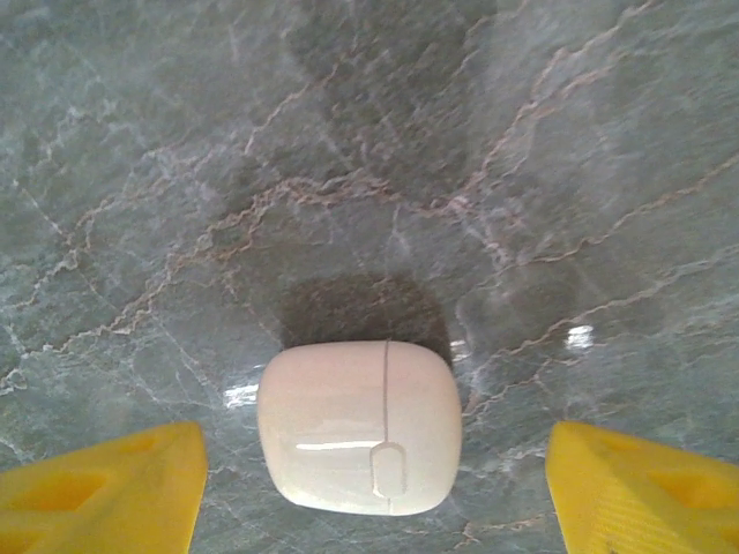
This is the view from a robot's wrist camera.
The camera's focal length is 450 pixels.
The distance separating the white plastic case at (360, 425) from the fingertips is 0.5 centimeters.
